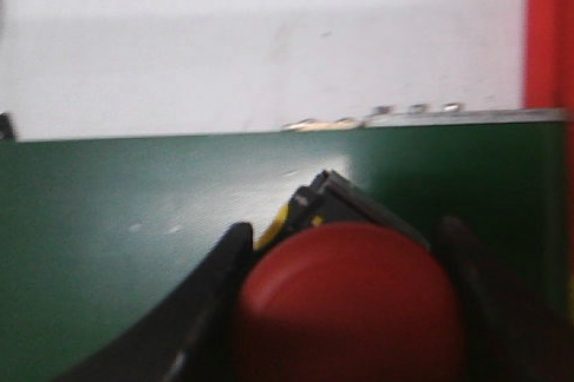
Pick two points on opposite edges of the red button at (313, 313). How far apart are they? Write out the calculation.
Physical span ≈ 3.4 cm
Endpoints: (235, 313), (458, 313)
Apparent span = 458 − 235 = 223 px
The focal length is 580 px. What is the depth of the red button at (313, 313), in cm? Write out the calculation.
Depth = focal length × physical span / apparent span = 580 × 3.4 / 223 = 8.8 cm
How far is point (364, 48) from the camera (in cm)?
30.4
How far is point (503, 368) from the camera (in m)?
0.071
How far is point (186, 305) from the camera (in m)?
0.082
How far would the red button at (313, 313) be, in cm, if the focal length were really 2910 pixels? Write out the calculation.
Depth = focal length × physical span / apparent span = 2910 × 3.4 / 223 = 44.4 cm
